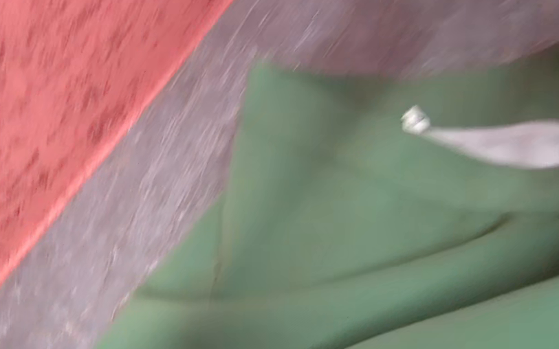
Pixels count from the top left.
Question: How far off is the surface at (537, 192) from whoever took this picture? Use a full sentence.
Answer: The surface at (537, 192) lies at roughly 25.7 cm from the camera.

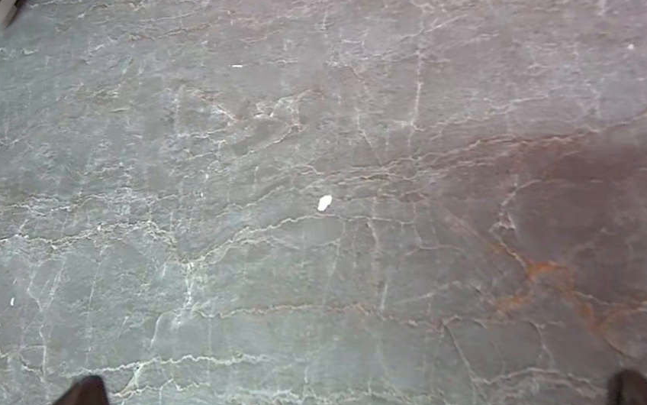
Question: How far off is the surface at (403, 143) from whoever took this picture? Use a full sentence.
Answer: The surface at (403, 143) lies at roughly 23.7 cm from the camera.

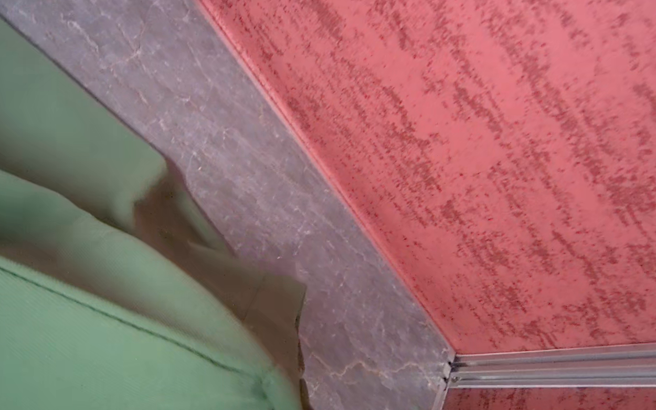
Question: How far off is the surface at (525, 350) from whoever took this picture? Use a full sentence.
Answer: The surface at (525, 350) lies at roughly 53.9 cm from the camera.

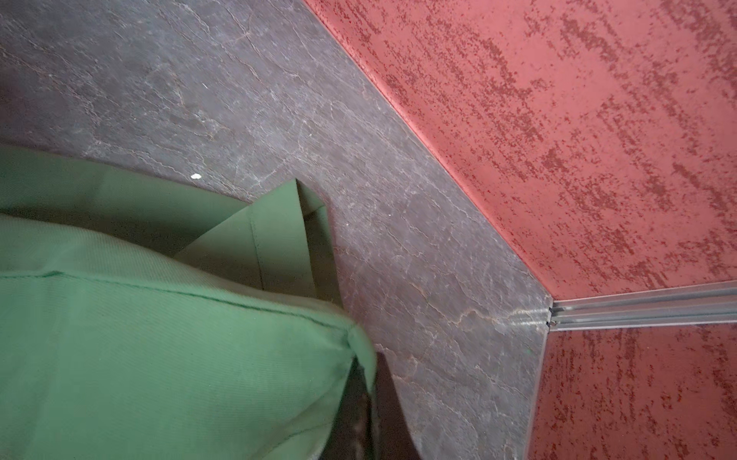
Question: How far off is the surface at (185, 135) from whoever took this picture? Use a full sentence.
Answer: The surface at (185, 135) lies at roughly 24.2 cm from the camera.

